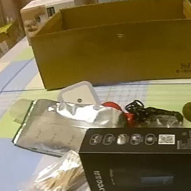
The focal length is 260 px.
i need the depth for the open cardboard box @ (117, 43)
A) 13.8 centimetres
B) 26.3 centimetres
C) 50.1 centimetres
C

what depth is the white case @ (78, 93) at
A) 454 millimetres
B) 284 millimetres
A

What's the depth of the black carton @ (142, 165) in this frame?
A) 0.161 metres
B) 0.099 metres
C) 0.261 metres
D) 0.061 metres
C

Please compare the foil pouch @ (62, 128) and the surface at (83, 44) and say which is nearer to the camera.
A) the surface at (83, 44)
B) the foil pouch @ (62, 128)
B

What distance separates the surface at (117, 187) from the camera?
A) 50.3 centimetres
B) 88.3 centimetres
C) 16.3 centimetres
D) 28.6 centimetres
D

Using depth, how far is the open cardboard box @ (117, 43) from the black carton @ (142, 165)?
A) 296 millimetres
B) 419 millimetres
A

